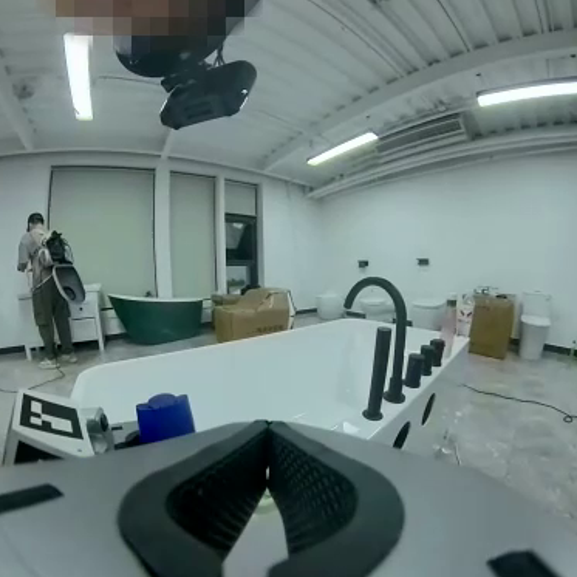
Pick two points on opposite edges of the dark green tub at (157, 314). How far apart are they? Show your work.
Real size ≈ 114.5 cm
Edges: (118, 319), (202, 323)
Apparent size = √((202 - 118)² + (323 - 319)²) = 84 px
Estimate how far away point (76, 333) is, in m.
2.399
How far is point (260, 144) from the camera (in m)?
3.212
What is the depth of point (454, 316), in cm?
71.6
